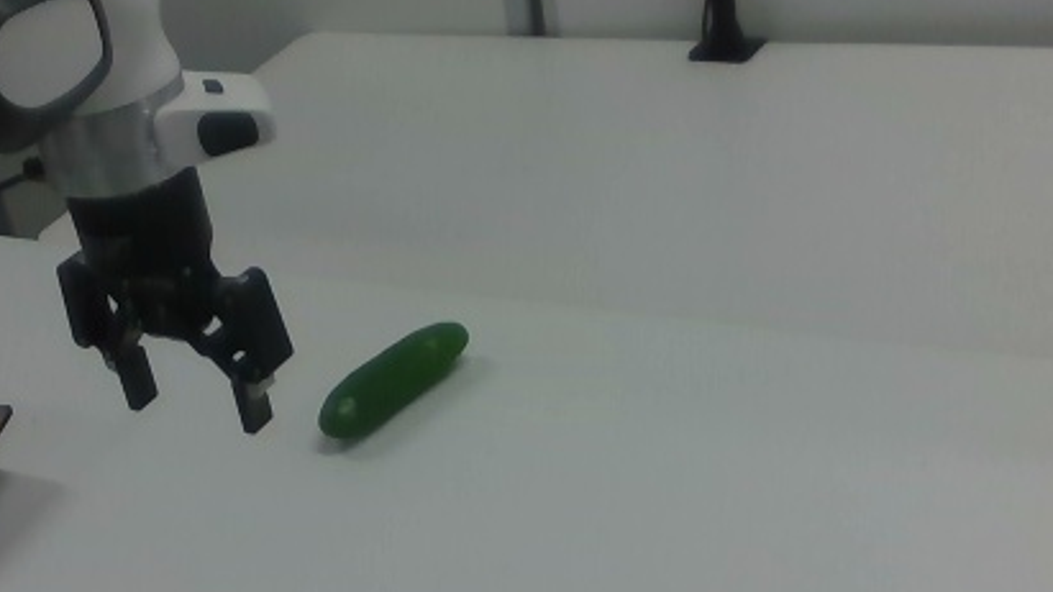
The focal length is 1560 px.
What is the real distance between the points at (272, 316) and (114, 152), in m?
0.132
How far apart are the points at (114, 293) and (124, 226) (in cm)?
8.0
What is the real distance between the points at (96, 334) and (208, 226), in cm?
12.1
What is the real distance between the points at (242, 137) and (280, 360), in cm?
13.1
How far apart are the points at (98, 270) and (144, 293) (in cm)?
3.9
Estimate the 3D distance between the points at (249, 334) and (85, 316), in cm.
12.9
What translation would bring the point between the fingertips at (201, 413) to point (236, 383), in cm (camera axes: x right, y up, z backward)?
2.8, 1.9, 5.4
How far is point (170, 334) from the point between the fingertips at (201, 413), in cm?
6.6
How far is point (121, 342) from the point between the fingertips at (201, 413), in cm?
6.7
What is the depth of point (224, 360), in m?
0.894
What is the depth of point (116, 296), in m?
0.916
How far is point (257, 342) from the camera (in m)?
0.873
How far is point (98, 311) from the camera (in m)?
0.965
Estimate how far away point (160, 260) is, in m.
0.859
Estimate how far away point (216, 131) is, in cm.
83.6
